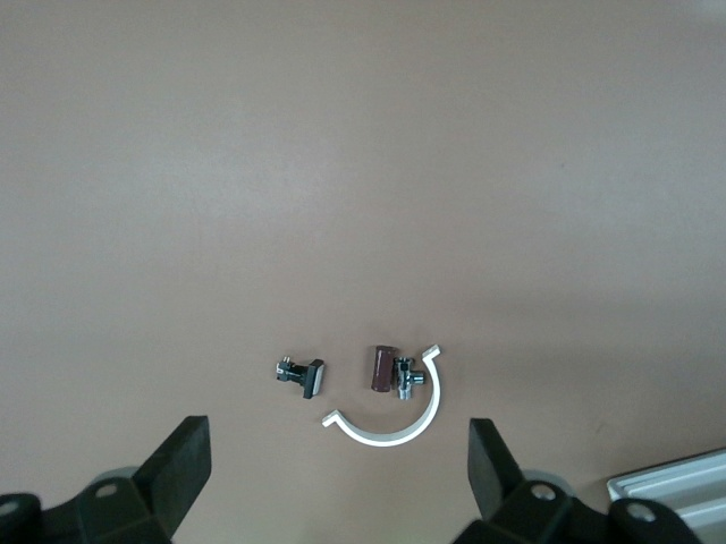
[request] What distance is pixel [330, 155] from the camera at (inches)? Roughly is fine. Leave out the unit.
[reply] 24
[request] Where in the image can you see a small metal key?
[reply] no small metal key visible
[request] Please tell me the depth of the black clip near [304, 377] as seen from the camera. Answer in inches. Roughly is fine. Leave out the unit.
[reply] 25
